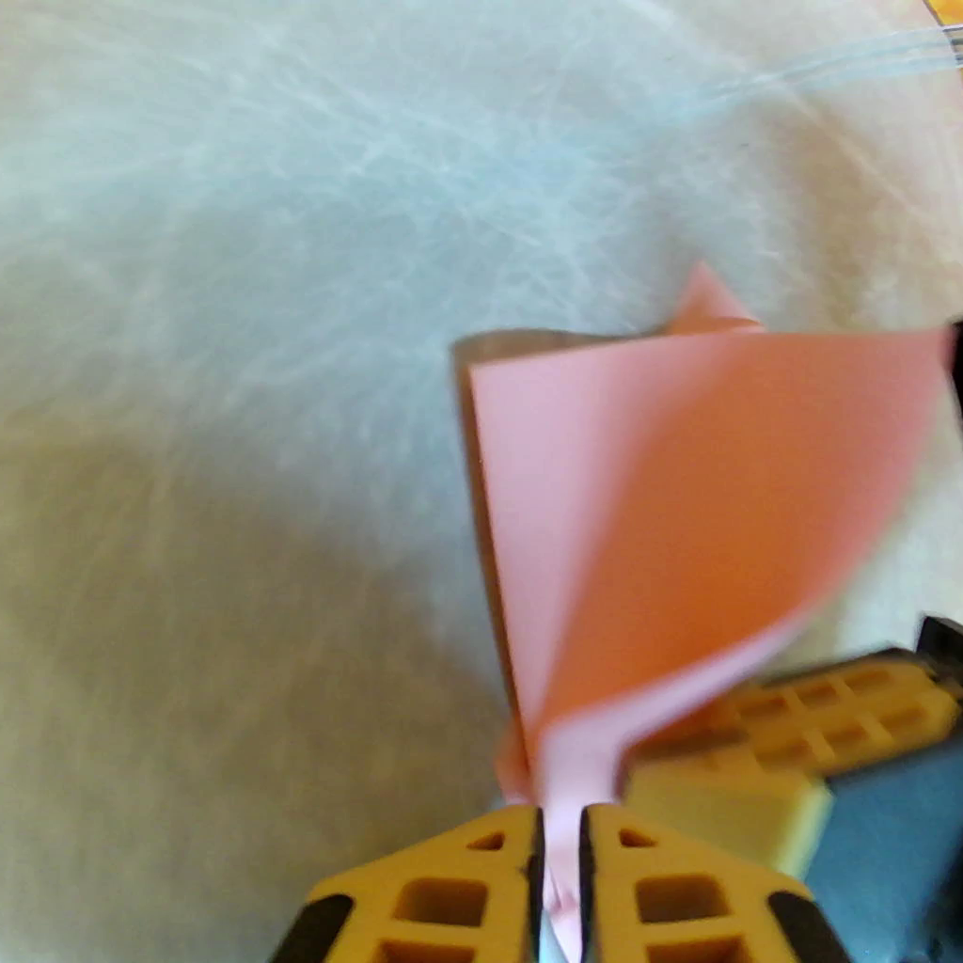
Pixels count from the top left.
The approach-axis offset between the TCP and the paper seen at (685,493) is 4 cm.
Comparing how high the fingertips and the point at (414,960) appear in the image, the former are higher.
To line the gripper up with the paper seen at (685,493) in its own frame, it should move 3 cm to the right and 3 cm up.
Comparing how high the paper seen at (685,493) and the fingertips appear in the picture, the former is higher.
